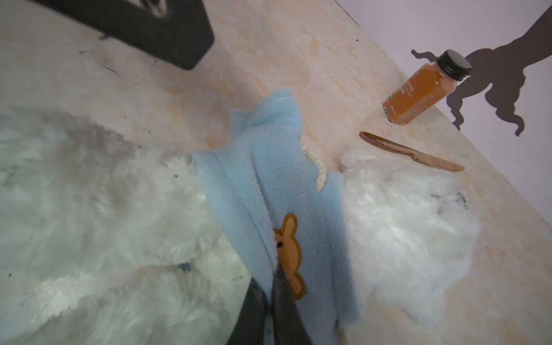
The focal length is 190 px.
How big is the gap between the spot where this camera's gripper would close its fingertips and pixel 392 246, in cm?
8.4

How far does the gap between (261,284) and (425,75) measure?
0.349m

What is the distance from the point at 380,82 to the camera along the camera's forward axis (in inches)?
15.21

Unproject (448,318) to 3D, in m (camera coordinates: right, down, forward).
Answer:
(0.198, 0.158, 0.212)

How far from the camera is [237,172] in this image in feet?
0.324

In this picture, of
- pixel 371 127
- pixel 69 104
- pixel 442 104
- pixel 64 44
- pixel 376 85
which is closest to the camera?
pixel 69 104

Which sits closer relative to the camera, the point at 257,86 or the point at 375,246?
the point at 375,246

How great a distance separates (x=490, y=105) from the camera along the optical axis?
391 millimetres

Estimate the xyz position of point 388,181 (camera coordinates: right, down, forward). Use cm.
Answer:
(8.3, 1.2, 13.4)

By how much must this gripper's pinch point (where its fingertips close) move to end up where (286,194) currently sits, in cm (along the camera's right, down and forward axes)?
(1.2, -3.4, 1.5)

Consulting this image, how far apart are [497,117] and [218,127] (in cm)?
54.6

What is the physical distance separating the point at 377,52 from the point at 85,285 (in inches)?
22.80

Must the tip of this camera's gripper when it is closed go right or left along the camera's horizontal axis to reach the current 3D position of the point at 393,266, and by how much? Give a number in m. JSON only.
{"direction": "right", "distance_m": 0.079}

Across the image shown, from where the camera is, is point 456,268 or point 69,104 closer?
point 456,268

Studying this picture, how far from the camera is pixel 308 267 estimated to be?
102 mm

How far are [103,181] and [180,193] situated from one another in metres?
0.031

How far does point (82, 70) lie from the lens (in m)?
0.205

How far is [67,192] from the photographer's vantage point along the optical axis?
7.1 cm

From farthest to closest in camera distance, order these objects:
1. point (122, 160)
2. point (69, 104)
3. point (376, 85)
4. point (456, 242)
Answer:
point (376, 85), point (69, 104), point (456, 242), point (122, 160)

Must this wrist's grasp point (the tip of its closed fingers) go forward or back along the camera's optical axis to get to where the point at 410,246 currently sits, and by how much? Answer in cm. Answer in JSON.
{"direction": "forward", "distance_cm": 2.6}

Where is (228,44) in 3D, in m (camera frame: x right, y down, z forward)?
(-0.060, -0.170, 0.294)

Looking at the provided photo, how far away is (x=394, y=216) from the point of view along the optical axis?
12.5cm

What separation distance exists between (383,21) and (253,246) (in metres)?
0.593

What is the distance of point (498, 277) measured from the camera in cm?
26.1

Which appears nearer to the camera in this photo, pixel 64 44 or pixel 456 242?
pixel 456 242

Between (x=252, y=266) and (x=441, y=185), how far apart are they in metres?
0.129

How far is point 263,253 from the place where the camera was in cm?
8.4
